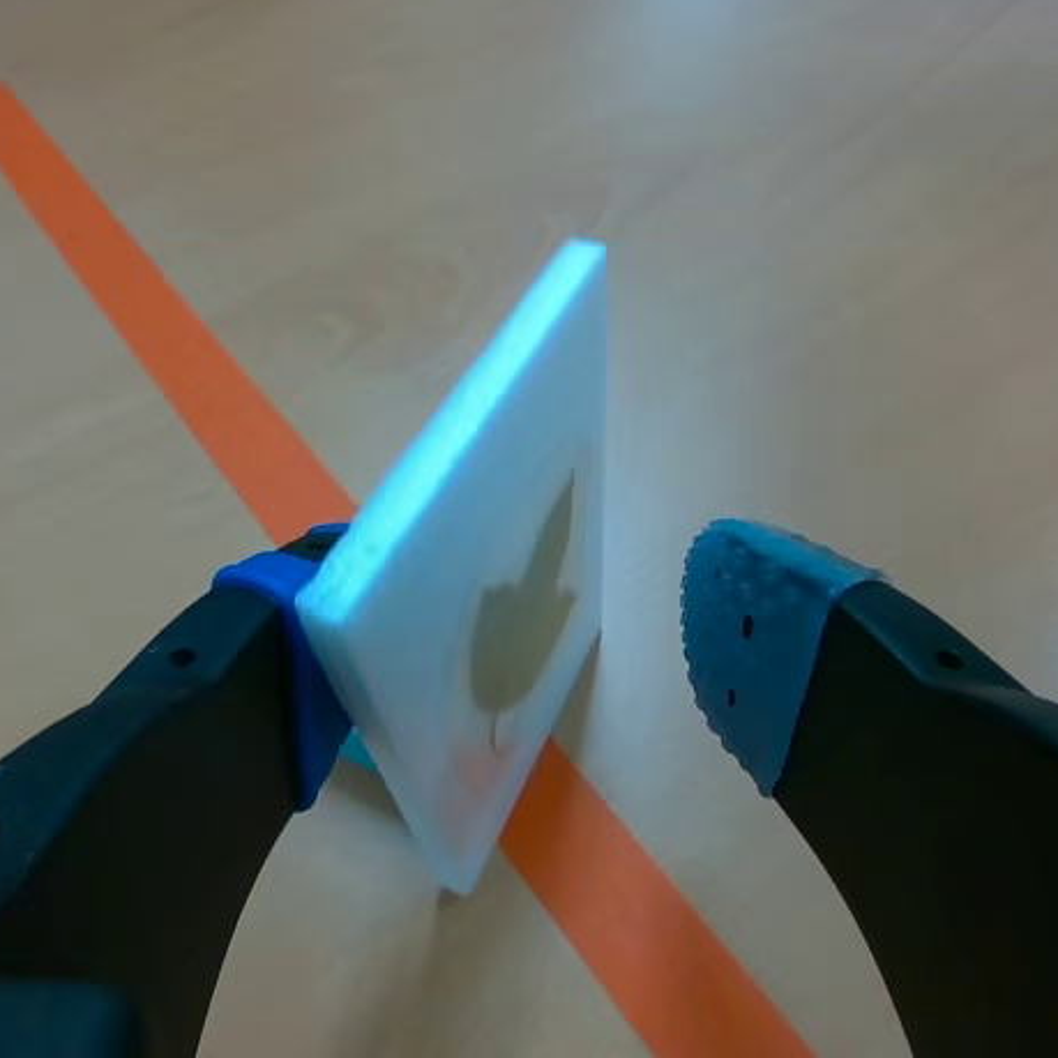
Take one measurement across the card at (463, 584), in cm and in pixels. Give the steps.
Real span ≈ 7.3 cm
Edges: (375, 762), (607, 298)
Span in pixels = √((607 - 375)² + (762 - 298)²) = 519 px
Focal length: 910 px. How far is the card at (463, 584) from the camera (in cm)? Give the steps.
Distance from the camera = focal length × real span / span in pixels = 910 × 7.3 / 519 = 12.8 cm
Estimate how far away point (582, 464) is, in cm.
14.6
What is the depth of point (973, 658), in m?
0.10
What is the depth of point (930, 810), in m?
0.09
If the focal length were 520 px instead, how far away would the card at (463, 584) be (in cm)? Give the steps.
Distance from the camera = focal length × real span / span in pixels = 520 × 7.3 / 519 = 7.3 cm
